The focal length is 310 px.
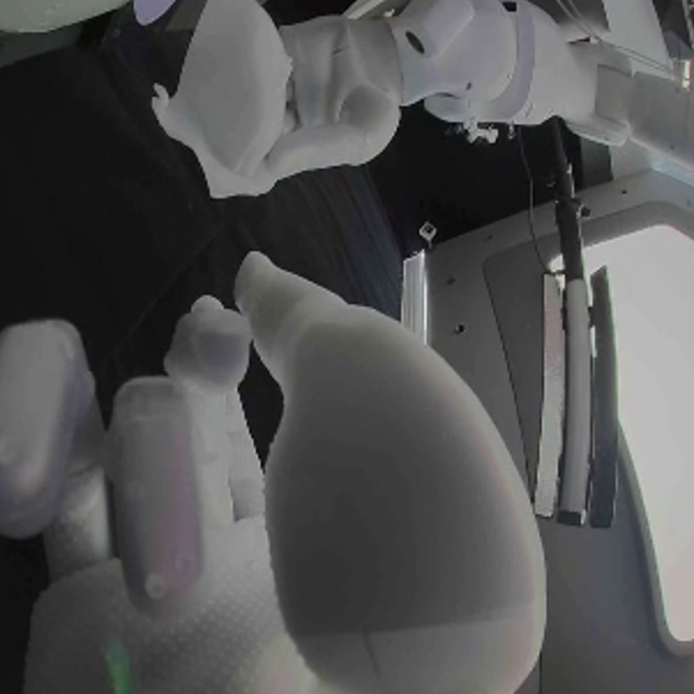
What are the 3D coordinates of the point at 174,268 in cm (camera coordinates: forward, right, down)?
(70.9, -43.6, -17.0)

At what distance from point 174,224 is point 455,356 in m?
2.150

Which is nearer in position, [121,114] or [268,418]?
[121,114]

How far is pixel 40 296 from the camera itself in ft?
1.260

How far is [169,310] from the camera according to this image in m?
0.678

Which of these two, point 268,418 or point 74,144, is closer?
point 74,144

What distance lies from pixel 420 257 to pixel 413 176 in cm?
73.9

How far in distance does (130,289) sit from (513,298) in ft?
8.796

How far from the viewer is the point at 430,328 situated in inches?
109.11

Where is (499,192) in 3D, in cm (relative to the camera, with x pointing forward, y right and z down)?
(313.1, 169.9, -134.7)

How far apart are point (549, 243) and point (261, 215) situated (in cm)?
269.0

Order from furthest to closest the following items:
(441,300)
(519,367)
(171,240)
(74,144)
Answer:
(441,300) → (519,367) → (171,240) → (74,144)

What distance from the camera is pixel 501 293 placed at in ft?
8.457

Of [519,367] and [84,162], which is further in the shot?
[519,367]

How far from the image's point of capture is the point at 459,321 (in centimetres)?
264.0

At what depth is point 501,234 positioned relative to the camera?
3097 millimetres

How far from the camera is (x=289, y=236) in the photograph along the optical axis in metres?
1.302

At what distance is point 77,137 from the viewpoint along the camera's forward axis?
47.2 cm

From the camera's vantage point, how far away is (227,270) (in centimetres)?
90.2

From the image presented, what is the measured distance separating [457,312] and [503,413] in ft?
3.278

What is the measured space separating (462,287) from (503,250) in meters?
0.560

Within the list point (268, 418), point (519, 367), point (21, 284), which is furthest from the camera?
point (519, 367)

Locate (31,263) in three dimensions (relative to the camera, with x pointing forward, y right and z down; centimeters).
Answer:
(37.0, -56.7, -14.0)
